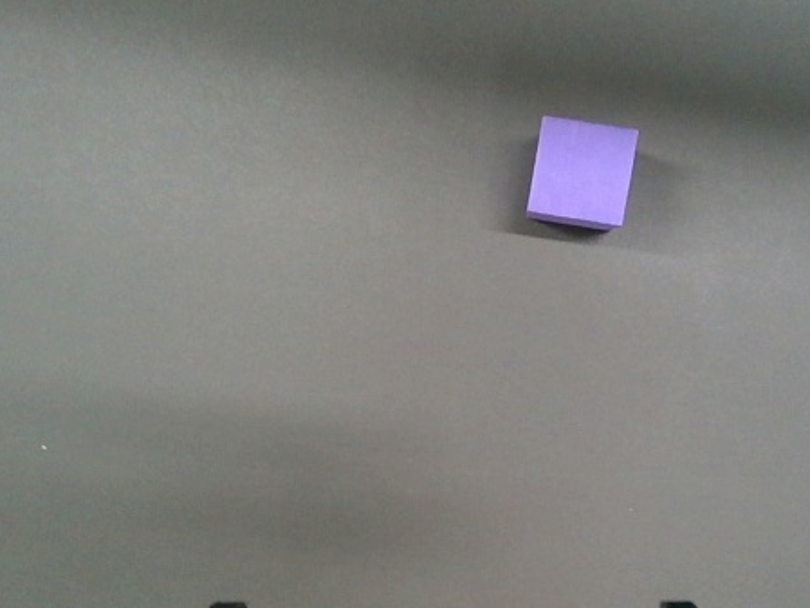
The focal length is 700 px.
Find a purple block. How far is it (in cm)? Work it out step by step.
Location: (583, 165)
Endpoints: (574, 223), (590, 124)
Apparent size = √((590 - 574)² + (223 - 124)²) = 100 px
True size ≈ 6.1 cm
Depth = focal length · true size / apparent size = 700 · 6.1 / 100 = 42.7 cm
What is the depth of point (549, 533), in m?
0.54
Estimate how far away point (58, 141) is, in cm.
51.5
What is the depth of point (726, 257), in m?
0.50
